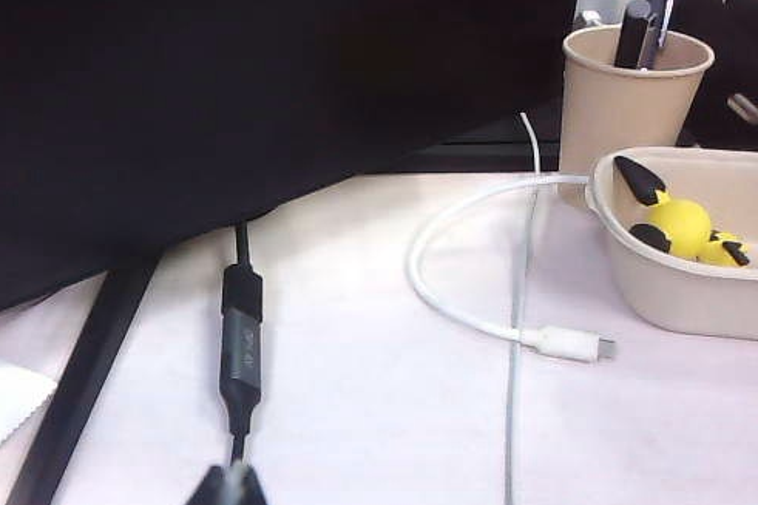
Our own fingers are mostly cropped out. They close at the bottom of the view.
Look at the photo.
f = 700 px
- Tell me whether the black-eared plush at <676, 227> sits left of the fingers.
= no
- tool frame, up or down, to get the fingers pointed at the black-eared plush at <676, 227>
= down
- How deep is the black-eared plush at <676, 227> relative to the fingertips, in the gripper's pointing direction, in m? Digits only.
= 0.230
